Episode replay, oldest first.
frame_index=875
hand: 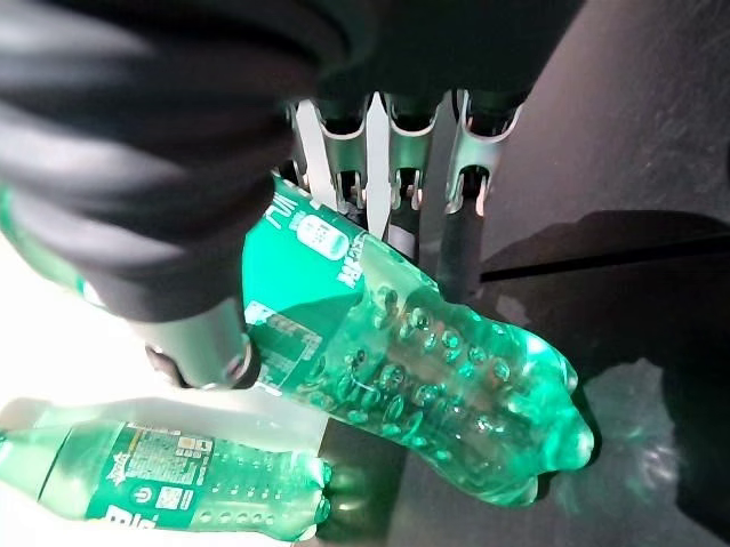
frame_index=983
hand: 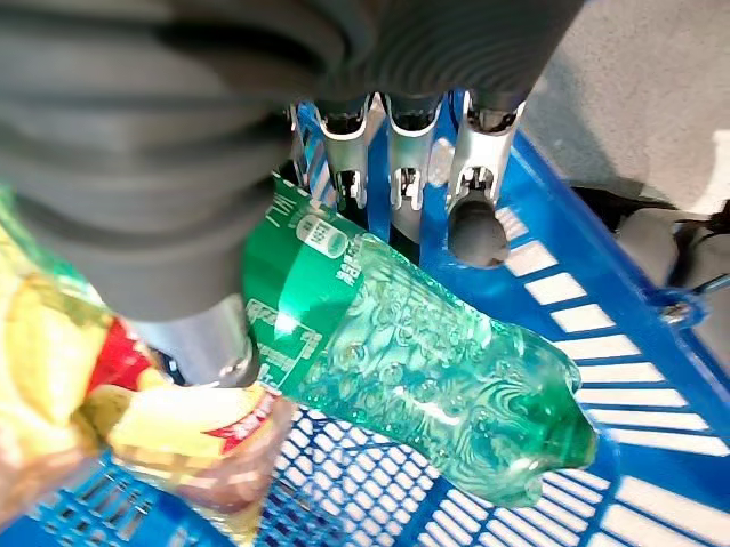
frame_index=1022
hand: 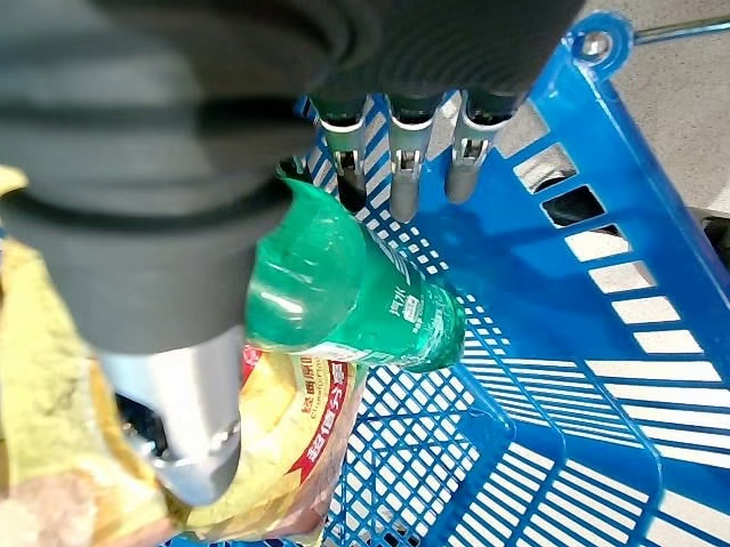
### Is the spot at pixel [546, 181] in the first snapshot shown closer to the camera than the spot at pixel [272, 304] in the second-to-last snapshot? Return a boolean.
False

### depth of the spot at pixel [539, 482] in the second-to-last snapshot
11.5 cm

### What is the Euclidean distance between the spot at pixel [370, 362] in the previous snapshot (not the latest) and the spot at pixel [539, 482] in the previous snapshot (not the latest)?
6.7 cm

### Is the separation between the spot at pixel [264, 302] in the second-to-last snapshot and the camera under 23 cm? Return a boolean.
True

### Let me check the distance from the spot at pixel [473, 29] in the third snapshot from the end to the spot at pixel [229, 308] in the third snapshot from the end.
6.5 cm

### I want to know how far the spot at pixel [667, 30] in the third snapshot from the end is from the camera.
15.4 cm

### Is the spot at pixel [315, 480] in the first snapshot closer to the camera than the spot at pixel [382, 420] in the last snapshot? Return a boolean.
True

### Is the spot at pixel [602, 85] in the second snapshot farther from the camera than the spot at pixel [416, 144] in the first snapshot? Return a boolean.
True

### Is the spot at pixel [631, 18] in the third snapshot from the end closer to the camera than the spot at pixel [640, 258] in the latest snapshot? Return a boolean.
False

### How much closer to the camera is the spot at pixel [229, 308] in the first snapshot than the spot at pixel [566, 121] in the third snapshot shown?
6.1 cm

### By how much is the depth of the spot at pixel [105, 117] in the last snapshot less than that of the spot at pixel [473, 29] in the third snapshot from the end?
2.8 cm

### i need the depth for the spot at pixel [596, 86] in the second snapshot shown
62.1 cm

